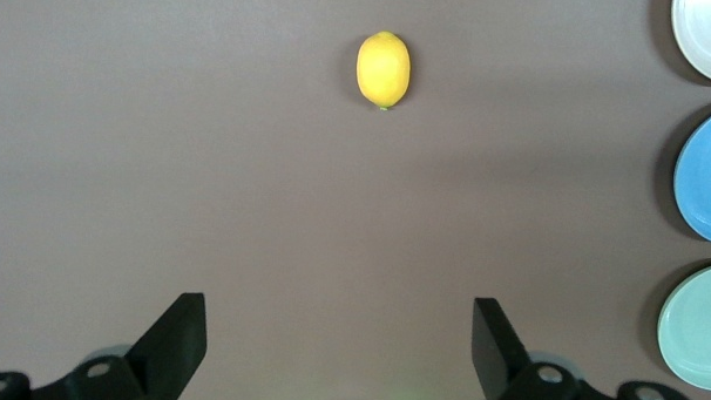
How far to go forward till I'm level with the lemon at (384, 55)? [centimeters] Digits only. -> 35.8
Quick one: lateral offset from the jaws to the lemon at (384, 55)? [centimeters] -> right: 2.7
How big a vertical shift, in the gripper's frame, aims the gripper at the lemon at (384, 55)? [centimeters] -> up: 13.5
